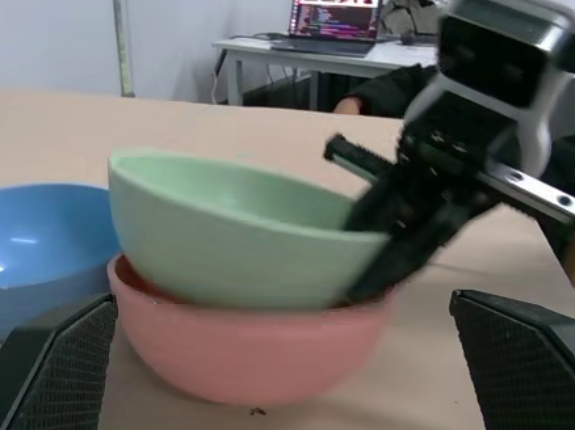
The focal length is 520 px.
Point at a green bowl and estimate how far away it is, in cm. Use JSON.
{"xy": [225, 235], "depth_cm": 18.0}
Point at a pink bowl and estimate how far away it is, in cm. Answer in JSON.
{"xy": [233, 357], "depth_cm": 20.2}
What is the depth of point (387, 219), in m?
0.22
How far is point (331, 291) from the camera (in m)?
0.20
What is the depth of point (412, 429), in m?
0.23
